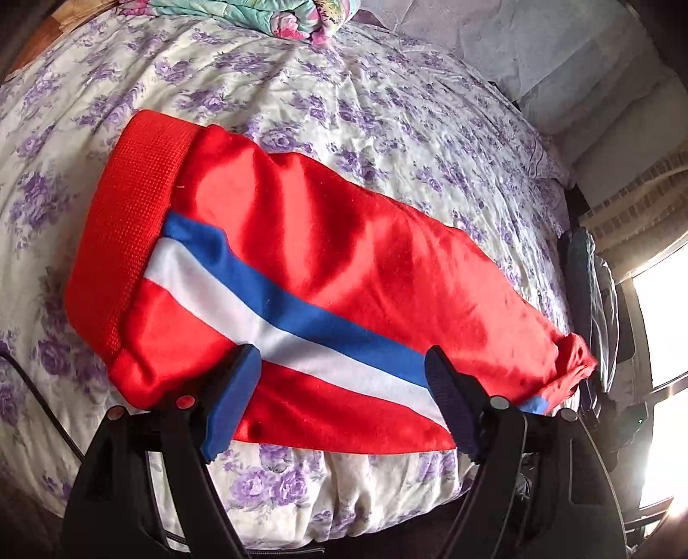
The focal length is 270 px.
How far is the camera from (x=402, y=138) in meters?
0.301

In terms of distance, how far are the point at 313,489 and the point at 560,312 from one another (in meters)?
0.541

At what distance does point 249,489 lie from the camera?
0.090m

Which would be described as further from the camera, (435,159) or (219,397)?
(435,159)

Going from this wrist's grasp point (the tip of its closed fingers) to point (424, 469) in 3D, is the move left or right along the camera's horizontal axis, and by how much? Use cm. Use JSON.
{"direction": "right", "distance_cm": 5.8}

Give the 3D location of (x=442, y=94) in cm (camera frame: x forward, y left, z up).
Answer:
(51.5, -25.5, 47.9)

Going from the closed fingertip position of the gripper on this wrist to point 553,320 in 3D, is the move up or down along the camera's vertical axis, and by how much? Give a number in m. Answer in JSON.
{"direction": "down", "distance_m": 0.033}

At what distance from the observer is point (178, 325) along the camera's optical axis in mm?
81

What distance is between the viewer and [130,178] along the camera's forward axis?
6.9cm

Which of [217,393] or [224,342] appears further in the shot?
[224,342]

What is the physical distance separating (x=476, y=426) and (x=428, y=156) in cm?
34.3

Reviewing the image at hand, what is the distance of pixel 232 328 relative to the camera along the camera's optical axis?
9.8 cm

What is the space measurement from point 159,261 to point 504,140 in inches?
34.88

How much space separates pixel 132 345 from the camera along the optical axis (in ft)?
0.216

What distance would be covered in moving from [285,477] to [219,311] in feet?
0.284

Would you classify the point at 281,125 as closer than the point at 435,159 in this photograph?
Yes

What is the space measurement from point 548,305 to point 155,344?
0.526m

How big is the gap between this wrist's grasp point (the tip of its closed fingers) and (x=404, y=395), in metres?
0.043

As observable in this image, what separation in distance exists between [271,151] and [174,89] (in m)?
0.125

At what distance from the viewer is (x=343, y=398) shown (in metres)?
0.116

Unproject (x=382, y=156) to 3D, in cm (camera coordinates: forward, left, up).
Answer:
(25.9, -4.4, 13.6)

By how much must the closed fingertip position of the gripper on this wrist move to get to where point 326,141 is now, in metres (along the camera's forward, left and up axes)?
(0.083, 0.014, 0.162)

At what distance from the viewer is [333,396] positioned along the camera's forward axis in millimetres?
115

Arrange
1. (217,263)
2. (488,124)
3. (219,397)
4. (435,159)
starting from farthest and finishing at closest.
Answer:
(488,124) → (435,159) → (217,263) → (219,397)

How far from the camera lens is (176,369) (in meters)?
0.077

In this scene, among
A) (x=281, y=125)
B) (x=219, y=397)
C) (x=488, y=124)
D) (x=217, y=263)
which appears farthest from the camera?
(x=488, y=124)

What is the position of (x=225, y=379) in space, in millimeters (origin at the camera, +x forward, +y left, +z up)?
(79, 39, -33)
